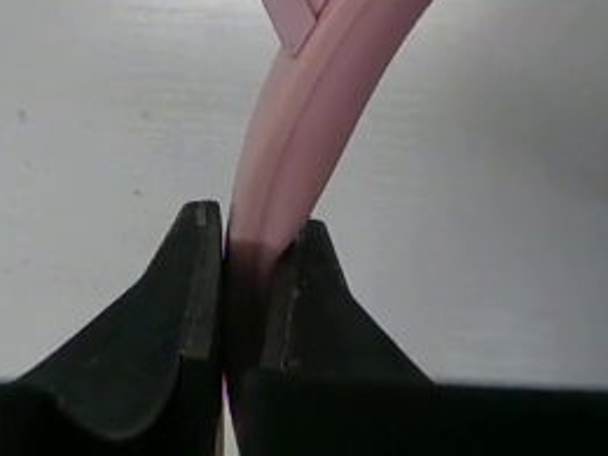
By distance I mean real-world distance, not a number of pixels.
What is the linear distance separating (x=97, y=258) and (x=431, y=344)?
128mm

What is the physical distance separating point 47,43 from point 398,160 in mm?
136

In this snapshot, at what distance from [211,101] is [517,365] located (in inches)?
5.46

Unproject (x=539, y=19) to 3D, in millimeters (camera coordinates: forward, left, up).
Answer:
(286, -74, 66)

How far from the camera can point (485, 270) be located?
1.022 feet

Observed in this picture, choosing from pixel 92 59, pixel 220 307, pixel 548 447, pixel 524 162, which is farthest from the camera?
pixel 92 59

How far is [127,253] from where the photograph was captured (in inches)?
13.62

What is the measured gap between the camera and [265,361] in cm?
8.7

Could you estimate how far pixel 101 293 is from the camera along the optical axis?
35.3 cm

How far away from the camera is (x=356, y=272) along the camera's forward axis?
324mm

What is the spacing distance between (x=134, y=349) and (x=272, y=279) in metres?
0.029

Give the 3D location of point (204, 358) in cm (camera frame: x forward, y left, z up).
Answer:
(8.8, 0.9, -1.2)

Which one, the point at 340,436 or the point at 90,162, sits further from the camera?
the point at 90,162

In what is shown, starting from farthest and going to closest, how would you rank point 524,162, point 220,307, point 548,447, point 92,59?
1. point 92,59
2. point 524,162
3. point 220,307
4. point 548,447

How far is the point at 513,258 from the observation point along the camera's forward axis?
1.009 feet

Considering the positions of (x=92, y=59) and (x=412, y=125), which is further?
(x=92, y=59)

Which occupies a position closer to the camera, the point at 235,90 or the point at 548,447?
the point at 548,447

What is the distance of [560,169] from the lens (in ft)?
0.972

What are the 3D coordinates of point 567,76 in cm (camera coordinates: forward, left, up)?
(28.8, -8.3, 4.8)

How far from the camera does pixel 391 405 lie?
35mm

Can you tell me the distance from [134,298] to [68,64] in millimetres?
248

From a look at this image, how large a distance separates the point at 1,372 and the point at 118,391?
0.317 metres

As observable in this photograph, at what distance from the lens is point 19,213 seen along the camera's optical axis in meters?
0.354
